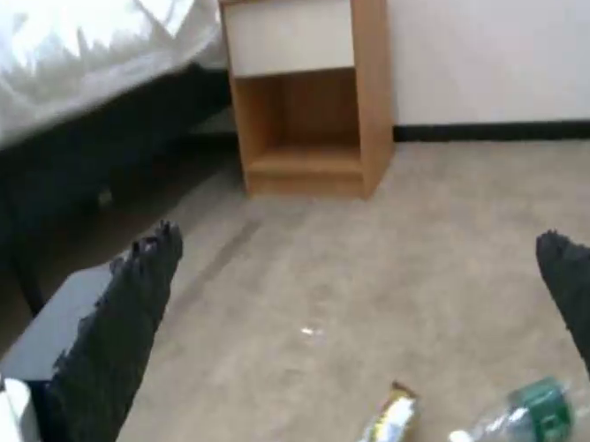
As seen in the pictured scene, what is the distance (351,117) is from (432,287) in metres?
0.68

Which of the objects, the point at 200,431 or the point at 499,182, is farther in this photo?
the point at 499,182

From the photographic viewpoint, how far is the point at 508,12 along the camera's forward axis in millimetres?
1252

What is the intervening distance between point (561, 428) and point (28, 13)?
3.195 ft

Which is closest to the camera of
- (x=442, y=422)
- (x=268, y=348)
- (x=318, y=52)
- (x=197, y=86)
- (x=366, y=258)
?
(x=442, y=422)

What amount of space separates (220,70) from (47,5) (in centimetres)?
59.9

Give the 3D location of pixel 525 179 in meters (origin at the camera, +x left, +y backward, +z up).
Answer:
(-0.629, -1.137, 0.085)

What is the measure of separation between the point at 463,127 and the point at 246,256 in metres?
0.81

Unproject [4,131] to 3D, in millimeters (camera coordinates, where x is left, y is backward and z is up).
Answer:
(486, -754, 111)

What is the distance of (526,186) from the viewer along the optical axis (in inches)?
43.70

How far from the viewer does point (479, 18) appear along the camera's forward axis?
1.29 metres

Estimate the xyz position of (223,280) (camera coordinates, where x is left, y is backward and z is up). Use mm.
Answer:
(163, -1003, -105)

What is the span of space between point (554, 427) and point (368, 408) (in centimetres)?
25.4

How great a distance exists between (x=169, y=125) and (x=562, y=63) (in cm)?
113.7

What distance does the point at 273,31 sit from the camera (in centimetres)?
116.1

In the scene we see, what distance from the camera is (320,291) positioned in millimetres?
904

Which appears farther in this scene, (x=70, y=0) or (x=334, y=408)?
(x=70, y=0)

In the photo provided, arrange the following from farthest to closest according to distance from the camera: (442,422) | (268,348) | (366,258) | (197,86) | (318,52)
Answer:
(197,86) → (318,52) → (366,258) → (268,348) → (442,422)

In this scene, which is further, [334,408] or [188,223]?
[188,223]

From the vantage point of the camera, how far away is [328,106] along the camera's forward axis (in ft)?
4.79

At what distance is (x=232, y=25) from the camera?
120.8 cm

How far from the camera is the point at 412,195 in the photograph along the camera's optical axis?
117.8cm

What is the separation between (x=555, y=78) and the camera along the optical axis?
1.24 m
